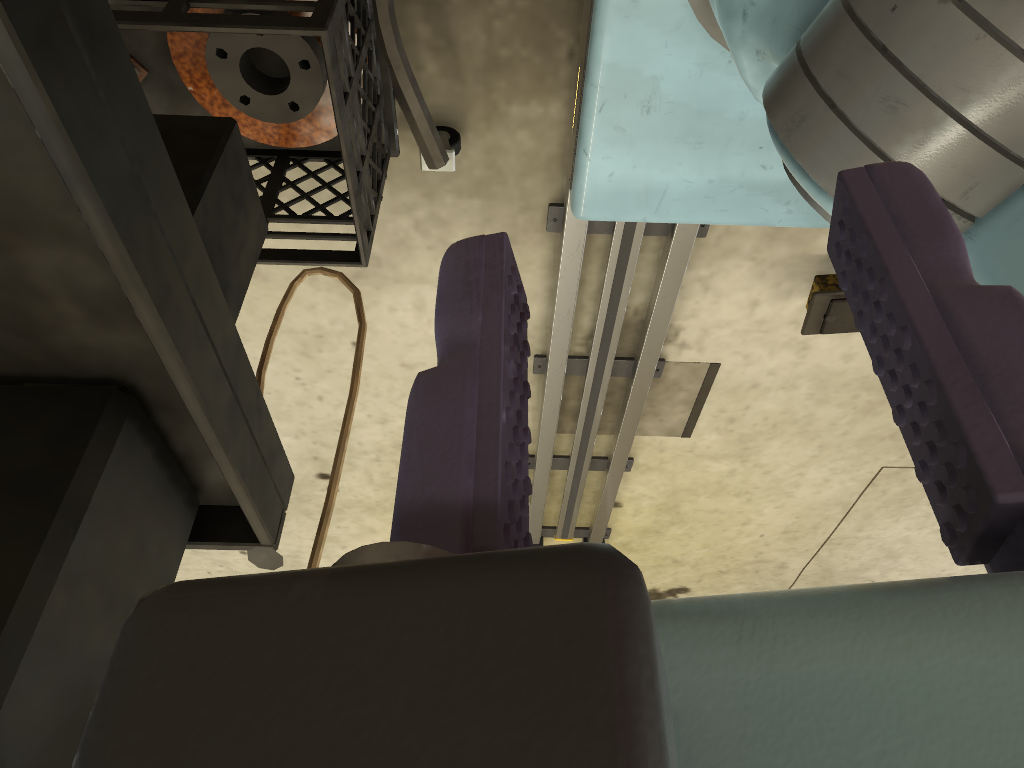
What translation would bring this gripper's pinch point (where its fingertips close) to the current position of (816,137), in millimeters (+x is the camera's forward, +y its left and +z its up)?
(144, -111, 72)

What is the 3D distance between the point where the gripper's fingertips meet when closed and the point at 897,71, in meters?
0.195

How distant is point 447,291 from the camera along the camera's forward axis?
0.105 m

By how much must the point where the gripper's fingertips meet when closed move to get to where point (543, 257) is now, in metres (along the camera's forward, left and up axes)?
(1.252, -0.060, 0.227)

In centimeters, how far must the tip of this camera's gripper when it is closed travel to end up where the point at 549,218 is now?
119.9

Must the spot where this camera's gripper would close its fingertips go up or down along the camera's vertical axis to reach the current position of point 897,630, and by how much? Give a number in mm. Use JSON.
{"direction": "down", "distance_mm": 37}

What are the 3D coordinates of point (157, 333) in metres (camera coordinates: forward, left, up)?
(0.307, 0.155, 0.022)

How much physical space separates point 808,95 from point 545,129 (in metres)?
0.945

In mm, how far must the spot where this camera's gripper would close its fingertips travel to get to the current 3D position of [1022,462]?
74

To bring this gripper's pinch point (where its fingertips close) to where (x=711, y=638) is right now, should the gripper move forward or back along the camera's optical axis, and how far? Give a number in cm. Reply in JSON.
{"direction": "back", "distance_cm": 6.4}

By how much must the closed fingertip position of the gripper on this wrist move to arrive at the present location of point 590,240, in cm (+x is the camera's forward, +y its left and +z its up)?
(121.8, -14.7, 25.3)

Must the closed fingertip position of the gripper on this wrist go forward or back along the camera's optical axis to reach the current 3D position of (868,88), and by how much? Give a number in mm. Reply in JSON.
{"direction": "forward", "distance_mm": 127}

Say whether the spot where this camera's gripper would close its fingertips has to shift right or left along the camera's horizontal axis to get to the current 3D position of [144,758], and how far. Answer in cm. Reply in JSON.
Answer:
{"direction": "left", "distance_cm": 2.0}

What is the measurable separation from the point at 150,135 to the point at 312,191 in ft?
2.378

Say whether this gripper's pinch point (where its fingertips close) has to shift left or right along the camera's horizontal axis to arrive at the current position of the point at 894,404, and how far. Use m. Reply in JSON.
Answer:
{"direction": "right", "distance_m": 0.049}

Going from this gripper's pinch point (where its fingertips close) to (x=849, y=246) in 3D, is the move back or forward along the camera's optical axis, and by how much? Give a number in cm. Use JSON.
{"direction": "back", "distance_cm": 1.8}

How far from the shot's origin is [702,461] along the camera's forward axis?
6.363ft

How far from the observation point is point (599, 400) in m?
1.683

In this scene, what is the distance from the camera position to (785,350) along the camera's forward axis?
5.171ft

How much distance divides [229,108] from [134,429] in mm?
736
